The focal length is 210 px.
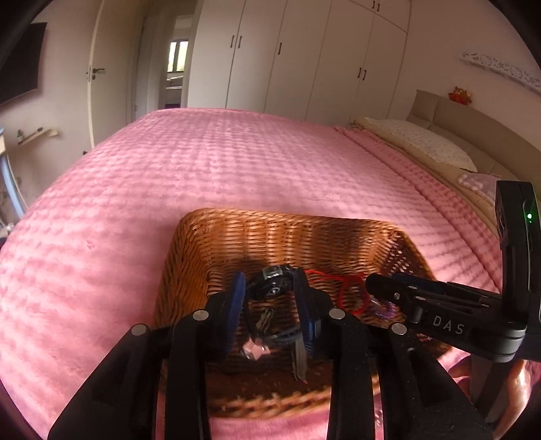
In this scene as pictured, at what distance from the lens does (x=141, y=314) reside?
160 mm

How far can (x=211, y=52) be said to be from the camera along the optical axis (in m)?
1.261

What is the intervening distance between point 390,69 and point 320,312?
2556 mm

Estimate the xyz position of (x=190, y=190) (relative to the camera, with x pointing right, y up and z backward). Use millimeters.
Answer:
(-138, 57, -336)

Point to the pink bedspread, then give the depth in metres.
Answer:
(203,162), 0.430 metres

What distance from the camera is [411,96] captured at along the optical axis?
147.6 centimetres

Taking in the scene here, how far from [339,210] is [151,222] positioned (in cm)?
32.3

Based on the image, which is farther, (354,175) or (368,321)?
(354,175)

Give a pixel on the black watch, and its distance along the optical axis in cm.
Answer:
(272, 288), 17.4 cm

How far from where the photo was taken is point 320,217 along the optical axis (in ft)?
0.796

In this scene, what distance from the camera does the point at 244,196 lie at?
35.3 cm

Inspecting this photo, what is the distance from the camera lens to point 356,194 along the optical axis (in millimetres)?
459

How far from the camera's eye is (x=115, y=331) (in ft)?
0.447

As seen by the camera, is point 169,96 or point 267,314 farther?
point 169,96

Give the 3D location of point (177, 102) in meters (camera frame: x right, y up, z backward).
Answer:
(-1.924, 2.517, -3.452)

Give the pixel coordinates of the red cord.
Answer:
(348, 291)

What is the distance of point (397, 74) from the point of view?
153.8 centimetres

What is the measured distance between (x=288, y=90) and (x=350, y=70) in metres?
0.695

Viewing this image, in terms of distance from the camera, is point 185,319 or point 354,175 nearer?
point 185,319

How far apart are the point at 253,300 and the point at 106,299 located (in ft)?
0.524

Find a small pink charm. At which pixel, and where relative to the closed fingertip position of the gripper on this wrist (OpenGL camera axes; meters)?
(254, 350), offset (-0.013, -0.066, -0.014)

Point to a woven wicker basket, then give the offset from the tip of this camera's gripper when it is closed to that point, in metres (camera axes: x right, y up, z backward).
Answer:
(287, 222), offset (0.020, 0.037, -0.101)
